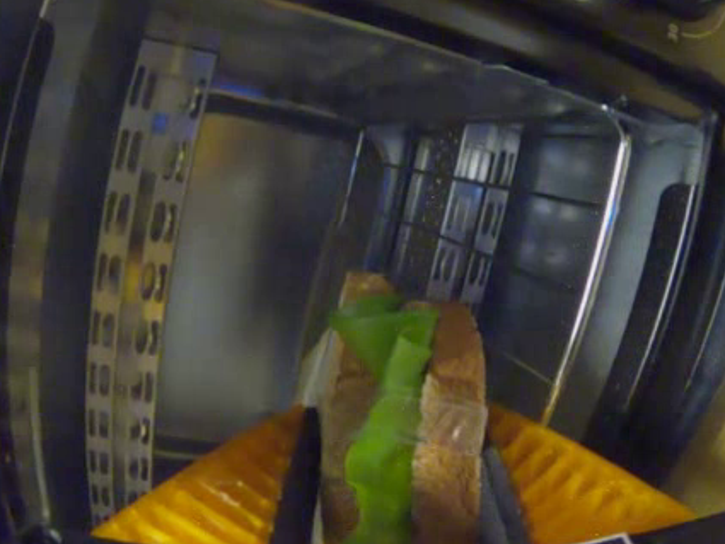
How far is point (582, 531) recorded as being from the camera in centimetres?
8.0

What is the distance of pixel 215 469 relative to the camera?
4.08 inches

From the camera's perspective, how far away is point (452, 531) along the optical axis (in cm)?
10.6

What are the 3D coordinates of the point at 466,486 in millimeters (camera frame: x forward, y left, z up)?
(108, -22, -53)

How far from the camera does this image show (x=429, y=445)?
0.112 m

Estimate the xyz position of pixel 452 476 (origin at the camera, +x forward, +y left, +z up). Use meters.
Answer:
(0.109, -0.019, -0.050)

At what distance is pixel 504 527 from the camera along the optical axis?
8.8 centimetres

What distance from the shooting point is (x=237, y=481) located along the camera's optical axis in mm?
98

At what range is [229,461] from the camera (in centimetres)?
10.9

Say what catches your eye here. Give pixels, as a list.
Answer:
- sandwich [400,454]
- open electric oven [357,128]

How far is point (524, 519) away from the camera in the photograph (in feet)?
0.286
